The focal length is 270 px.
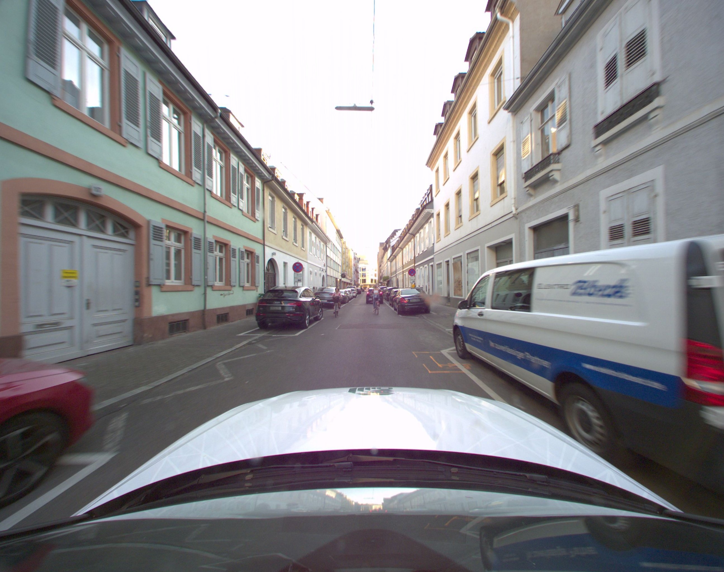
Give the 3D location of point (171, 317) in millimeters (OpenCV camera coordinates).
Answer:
(-5910, 982, 8196)

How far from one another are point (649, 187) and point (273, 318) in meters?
10.4

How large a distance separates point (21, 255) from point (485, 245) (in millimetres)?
14149

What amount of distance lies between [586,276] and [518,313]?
1061mm

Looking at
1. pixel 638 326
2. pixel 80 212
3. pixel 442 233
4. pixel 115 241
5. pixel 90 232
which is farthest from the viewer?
pixel 442 233

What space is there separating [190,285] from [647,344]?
1076 cm

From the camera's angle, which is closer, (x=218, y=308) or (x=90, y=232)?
(x=90, y=232)

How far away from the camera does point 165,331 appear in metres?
7.95

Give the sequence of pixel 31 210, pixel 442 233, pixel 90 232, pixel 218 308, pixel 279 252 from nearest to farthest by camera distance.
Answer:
1. pixel 31 210
2. pixel 90 232
3. pixel 218 308
4. pixel 279 252
5. pixel 442 233

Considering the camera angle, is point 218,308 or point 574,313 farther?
point 218,308

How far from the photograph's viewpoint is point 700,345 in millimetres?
1634

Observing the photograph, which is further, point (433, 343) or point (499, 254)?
point (499, 254)

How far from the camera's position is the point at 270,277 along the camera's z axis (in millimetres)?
17465

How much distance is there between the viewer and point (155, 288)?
25.1 feet

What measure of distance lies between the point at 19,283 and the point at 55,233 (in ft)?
4.17

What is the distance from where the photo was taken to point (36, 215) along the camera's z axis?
5130 mm

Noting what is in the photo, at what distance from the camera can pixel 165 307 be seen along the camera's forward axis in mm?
8053

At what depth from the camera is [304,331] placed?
9.73 metres

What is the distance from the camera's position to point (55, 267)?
5.42 m

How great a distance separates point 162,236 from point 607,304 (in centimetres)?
982

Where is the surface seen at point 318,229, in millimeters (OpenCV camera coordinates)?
(-5305, -5829, 29304)

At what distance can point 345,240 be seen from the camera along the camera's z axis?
73.5 metres

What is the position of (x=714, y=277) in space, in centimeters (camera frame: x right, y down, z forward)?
(214, -4, 167)
